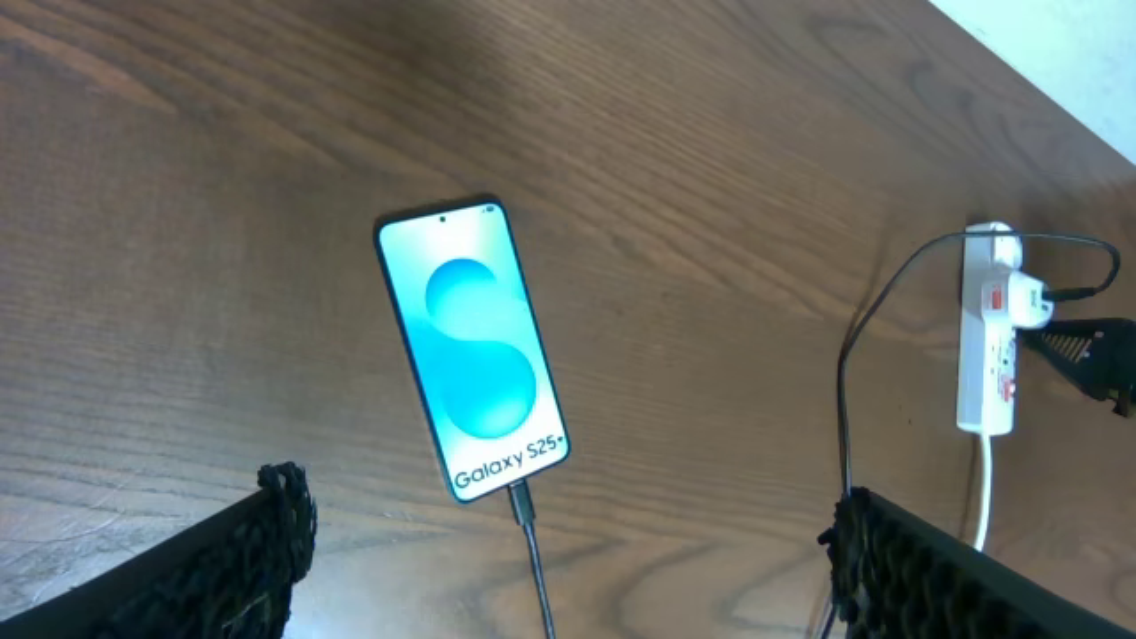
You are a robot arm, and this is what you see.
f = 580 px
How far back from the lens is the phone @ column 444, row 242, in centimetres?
About 31.1 cm.
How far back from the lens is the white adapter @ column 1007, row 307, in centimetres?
About 51.1 cm.
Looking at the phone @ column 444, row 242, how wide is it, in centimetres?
Probably around 7.2 cm.
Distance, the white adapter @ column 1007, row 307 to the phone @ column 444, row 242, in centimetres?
They're about 50.1 cm apart.
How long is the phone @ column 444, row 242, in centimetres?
Somewhere around 16.0 cm.
